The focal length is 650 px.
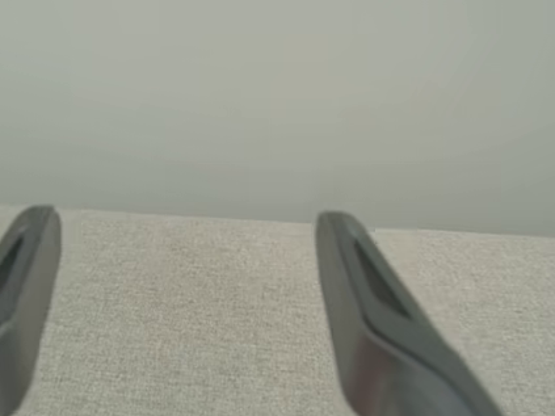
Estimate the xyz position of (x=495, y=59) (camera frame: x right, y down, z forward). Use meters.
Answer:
(0.166, -0.116, 0.528)

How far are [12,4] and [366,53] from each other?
0.297m

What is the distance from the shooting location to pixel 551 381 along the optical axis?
0.357 metres

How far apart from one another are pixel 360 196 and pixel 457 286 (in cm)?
18.1

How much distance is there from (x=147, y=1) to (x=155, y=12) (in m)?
0.011

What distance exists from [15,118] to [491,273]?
0.411 m

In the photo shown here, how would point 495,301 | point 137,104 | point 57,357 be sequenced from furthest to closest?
point 137,104, point 495,301, point 57,357

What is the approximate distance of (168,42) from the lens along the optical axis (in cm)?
52.6

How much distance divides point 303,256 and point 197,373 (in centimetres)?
13.6

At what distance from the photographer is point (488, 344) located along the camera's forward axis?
1.230 feet

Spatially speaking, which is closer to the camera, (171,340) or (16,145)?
(171,340)

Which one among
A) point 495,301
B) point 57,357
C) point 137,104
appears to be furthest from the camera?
point 137,104

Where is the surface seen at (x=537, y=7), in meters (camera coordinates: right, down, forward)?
(0.190, -0.150, 0.507)

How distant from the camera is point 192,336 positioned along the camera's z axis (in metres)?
0.344

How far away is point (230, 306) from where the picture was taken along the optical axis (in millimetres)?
372

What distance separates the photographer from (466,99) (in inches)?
21.47

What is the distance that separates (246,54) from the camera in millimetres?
529

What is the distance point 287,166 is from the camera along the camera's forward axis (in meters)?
0.578

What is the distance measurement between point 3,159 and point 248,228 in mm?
274

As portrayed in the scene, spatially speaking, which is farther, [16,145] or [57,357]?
[16,145]

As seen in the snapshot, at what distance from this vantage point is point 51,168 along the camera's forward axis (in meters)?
0.585

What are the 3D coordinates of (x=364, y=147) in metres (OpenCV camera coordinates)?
(0.071, -0.052, 0.569)

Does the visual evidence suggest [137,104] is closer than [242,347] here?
No
